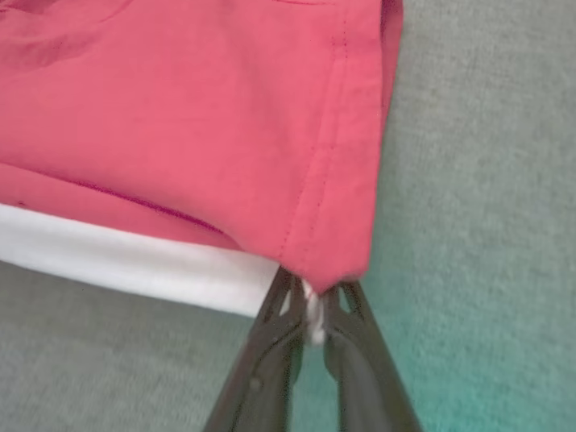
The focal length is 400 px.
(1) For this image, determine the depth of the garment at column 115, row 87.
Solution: 15.7cm
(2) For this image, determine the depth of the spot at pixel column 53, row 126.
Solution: 15.1cm
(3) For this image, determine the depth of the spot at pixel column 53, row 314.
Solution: 13.5cm
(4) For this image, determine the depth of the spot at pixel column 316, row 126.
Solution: 13.3cm
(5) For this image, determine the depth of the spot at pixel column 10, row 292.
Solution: 14.1cm
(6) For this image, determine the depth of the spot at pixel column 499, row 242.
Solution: 12.0cm
